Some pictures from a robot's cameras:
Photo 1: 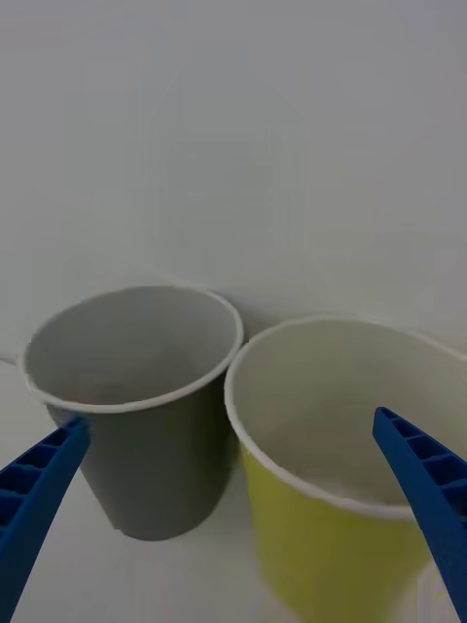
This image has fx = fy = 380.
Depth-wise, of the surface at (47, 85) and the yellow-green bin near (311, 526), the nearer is the yellow-green bin near (311, 526).
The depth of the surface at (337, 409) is 41 cm.
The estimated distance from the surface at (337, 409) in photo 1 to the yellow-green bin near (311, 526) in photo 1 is 17 cm.
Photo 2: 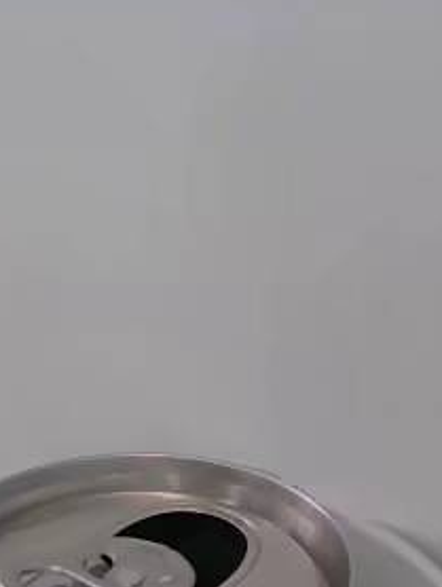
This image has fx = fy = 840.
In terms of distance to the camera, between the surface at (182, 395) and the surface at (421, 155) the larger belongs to the surface at (182, 395).
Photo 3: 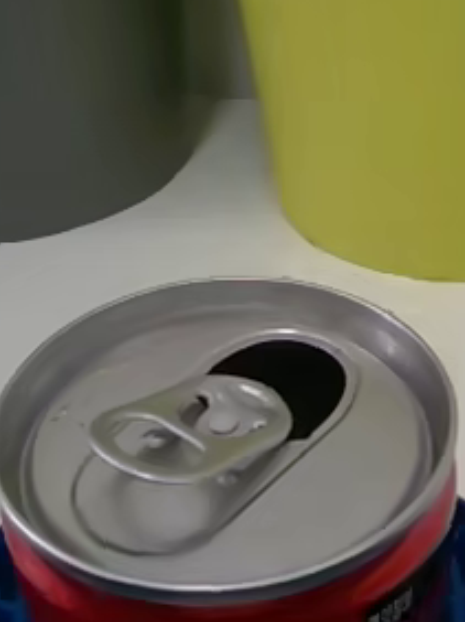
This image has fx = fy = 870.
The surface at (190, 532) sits 10 cm from the camera.
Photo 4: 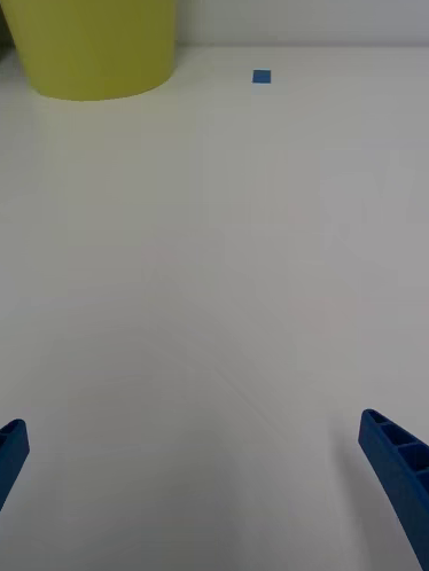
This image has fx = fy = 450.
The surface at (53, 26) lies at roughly 39 cm from the camera.
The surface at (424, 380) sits 20 cm from the camera.
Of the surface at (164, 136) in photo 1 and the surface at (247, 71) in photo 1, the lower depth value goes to the surface at (247, 71) in photo 1.
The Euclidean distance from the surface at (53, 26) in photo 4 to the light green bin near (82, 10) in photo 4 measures 3 cm.
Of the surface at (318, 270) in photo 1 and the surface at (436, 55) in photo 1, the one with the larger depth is the surface at (318, 270) in photo 1.
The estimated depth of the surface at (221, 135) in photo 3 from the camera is 43 cm.
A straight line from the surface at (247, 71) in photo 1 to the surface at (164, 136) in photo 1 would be 11 cm long.
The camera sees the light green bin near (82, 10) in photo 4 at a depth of 38 cm.
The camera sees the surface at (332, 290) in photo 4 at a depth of 25 cm.
